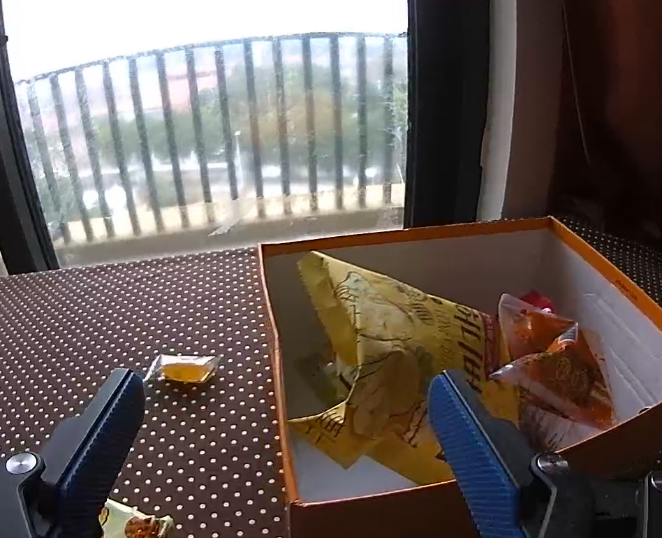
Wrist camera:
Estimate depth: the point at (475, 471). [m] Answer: 0.09 metres.
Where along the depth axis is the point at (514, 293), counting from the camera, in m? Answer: 0.41 metres.
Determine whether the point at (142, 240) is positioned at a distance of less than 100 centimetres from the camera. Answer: Yep.
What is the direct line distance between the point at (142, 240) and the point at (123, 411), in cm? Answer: 74 centimetres.
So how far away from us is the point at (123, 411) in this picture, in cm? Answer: 9 centimetres.
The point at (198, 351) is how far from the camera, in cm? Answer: 40 centimetres.
